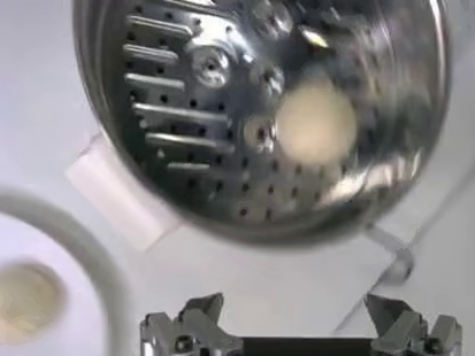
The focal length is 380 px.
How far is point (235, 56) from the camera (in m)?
0.34
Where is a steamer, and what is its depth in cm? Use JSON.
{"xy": [193, 126], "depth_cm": 33.2}
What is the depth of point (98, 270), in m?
0.44
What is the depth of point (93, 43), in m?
0.28
